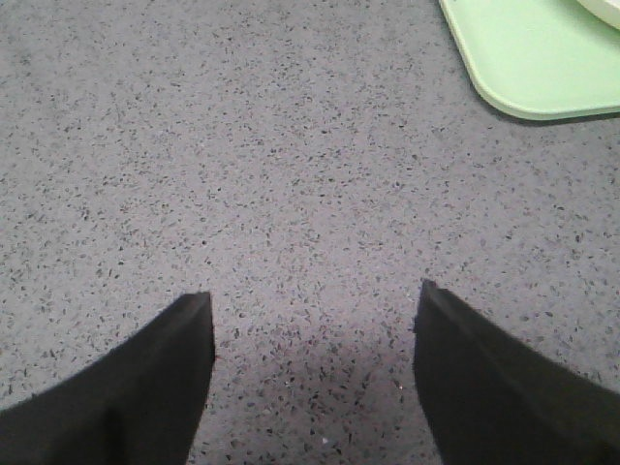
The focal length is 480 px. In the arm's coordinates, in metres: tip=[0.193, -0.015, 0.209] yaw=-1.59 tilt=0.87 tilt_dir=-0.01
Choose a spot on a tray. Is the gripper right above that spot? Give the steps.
Tray: at (542, 58)
Where the gripper would land: (304, 405)
Offset right in the picture ≈ 0.144 m
Offset up in the picture ≈ 0.205 m
Picture right, in the arm's axes = (cos(yaw), sin(yaw)) = (cos(-1.59), sin(-1.59)) = (-0.019, -1.000)
Picture up, in the arm's axes = (-sin(yaw), cos(yaw)) = (1.000, -0.019)
Move = offset right * picture right + offset up * picture up = 0.144 * (-0.019, -1.000) + 0.205 * (1.000, -0.019) = (0.202, -0.148) m
New position = tip + move = (0.193, -0.015) + (0.202, -0.148) = (0.395, -0.163) m
Length of the move = sqrt(0.202^2 + (-0.148)^2) = 0.250 m
Lined up (within 0.02 m)? 0.250 >= 0.02, so no
